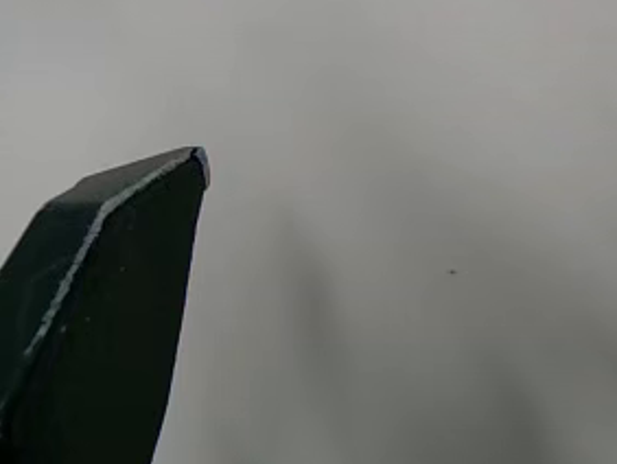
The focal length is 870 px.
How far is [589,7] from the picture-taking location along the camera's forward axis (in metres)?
0.158

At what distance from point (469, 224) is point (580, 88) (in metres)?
0.033

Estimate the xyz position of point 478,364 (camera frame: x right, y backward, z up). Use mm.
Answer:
(28, -141, -21)

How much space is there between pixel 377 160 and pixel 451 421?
5.1cm

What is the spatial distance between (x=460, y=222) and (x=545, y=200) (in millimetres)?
16

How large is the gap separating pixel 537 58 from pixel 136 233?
0.333 feet

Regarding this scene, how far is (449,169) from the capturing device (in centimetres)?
15.7

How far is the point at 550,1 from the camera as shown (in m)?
0.162

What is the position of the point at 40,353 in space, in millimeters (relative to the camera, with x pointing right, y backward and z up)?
(-19, -65, -8)

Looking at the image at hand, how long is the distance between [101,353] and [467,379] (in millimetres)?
81

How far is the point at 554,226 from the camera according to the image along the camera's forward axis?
0.144 meters

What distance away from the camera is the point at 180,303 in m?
0.097

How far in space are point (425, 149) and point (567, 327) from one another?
0.144 ft

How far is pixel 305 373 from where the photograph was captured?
15.2 cm

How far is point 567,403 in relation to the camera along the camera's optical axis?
5.23 inches

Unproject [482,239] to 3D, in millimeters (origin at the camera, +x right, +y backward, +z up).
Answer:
(30, -149, -1)

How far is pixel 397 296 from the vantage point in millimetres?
152

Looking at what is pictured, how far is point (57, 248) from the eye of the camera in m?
0.074
